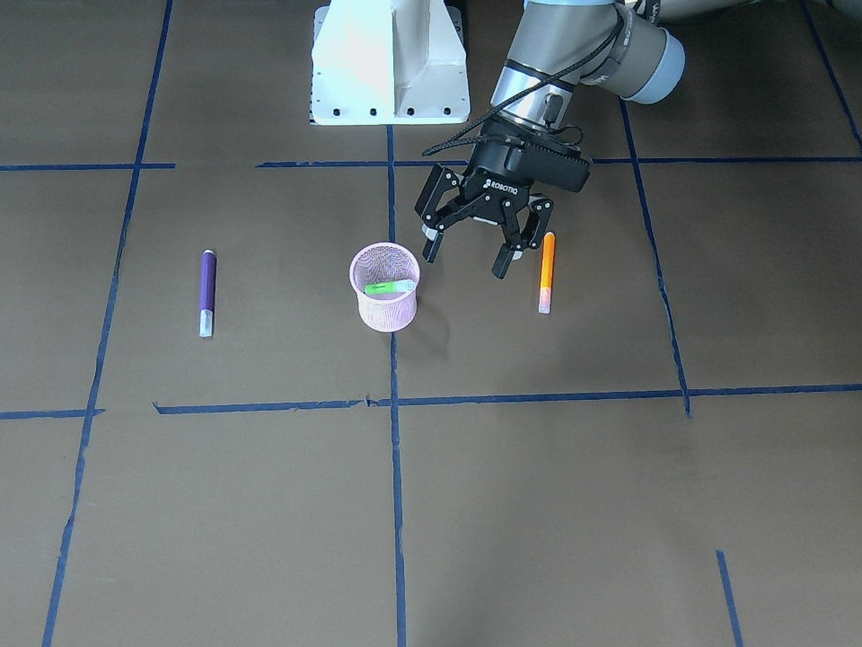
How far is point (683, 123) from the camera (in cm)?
105.9
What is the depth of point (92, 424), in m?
0.807
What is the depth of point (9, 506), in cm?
75.8
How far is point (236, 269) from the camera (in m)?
0.908
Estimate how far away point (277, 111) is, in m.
1.023
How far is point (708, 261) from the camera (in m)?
0.953
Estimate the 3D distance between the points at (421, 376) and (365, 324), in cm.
11.2
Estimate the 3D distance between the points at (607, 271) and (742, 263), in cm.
21.3
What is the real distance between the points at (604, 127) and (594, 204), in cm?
16.9
